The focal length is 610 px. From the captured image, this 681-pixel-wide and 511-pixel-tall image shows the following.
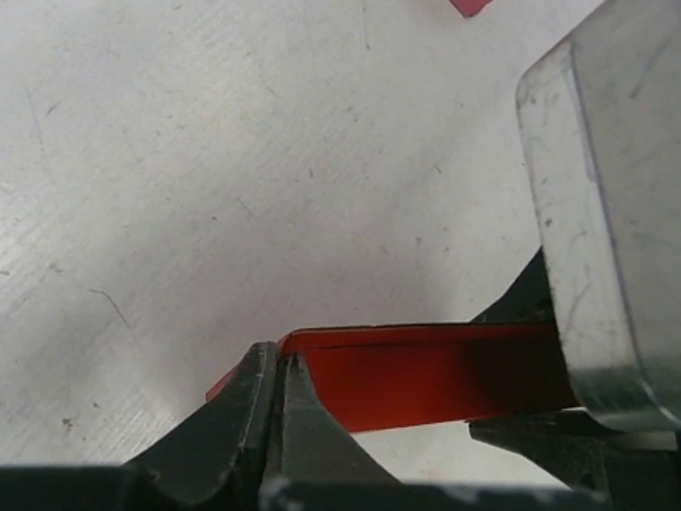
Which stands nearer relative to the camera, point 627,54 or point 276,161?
point 627,54

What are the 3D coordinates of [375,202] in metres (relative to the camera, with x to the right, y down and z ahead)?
(0.016, -0.025, 0.291)

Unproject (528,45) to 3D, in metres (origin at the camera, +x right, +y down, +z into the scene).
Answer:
(0.103, -0.116, 0.350)

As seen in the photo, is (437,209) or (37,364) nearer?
(37,364)

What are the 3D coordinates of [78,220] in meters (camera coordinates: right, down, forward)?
(-0.099, -0.013, 0.224)

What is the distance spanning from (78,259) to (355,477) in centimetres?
18.1

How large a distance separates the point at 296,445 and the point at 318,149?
207mm

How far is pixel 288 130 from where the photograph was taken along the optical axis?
0.271m

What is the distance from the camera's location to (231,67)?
26.0 cm

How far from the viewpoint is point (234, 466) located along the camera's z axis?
7.5cm

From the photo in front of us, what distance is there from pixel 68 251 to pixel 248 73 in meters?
0.107

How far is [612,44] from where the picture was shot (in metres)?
0.066

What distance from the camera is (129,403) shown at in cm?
22.6

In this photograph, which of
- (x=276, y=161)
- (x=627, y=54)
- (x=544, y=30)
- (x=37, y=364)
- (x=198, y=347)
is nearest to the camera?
(x=627, y=54)

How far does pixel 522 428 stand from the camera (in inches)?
7.01

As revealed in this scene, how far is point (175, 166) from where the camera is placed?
0.801ft

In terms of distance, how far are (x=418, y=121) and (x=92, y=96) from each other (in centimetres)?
15.4

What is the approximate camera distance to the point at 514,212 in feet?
1.098

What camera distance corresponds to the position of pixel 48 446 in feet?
0.692

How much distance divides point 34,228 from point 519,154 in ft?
0.809

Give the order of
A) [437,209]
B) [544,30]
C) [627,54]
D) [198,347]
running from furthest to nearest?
[544,30]
[437,209]
[198,347]
[627,54]

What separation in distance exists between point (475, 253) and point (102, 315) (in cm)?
18.7

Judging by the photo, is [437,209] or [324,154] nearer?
[324,154]
